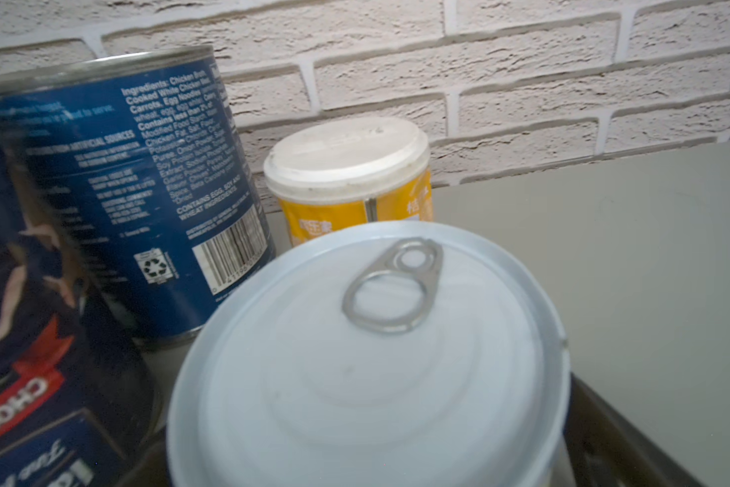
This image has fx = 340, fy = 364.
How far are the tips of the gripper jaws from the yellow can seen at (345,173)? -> That's about 6.6 centimeters.
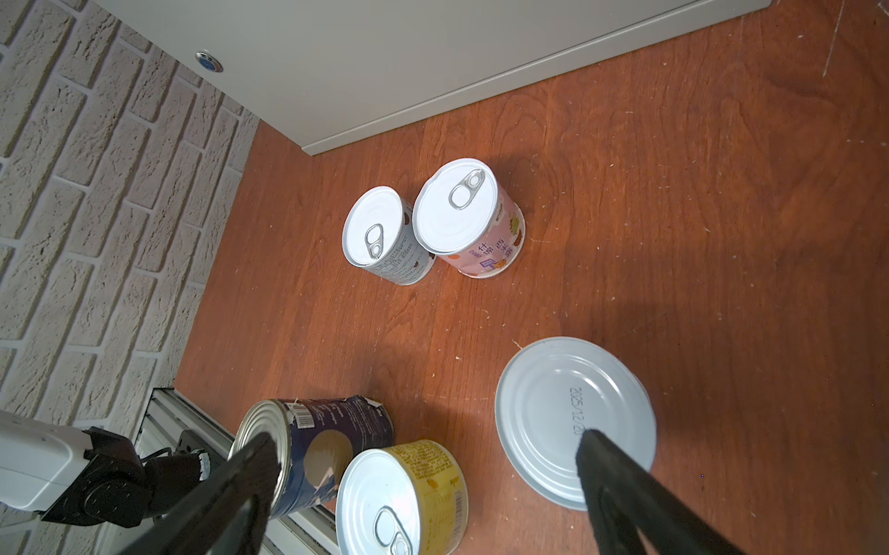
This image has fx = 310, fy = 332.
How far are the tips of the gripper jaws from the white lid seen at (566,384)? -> That's about 10.2 centimeters.
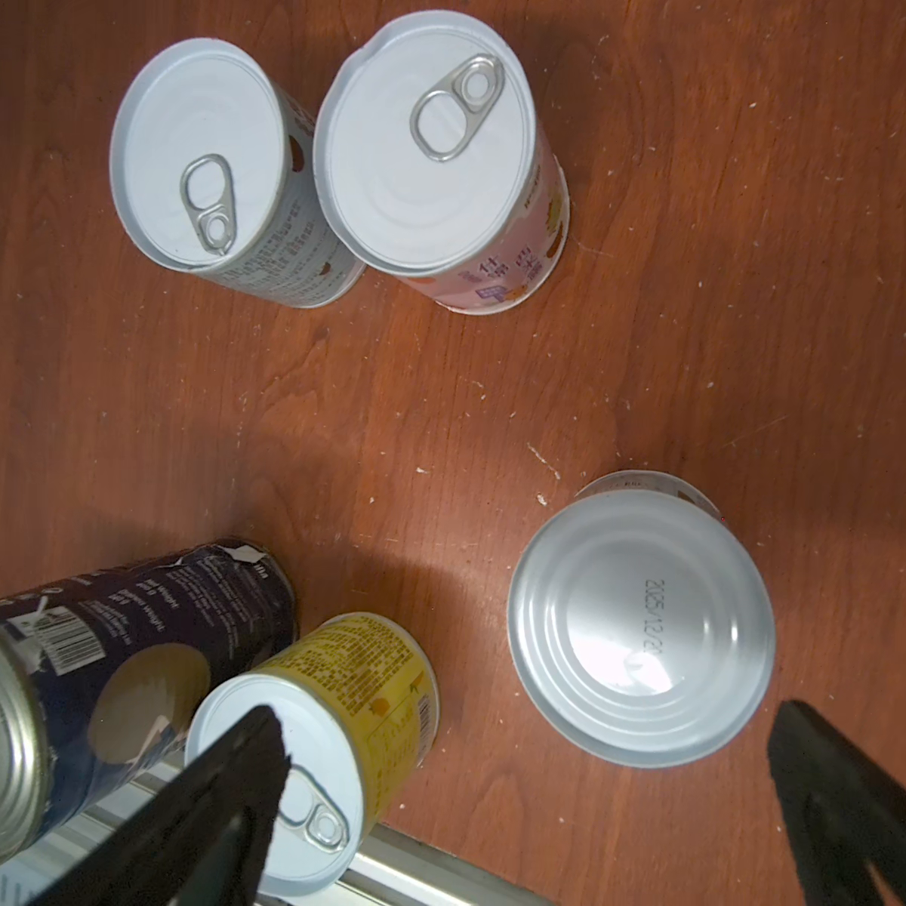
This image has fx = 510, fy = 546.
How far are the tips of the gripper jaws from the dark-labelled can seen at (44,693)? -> That's about 15.1 centimeters.
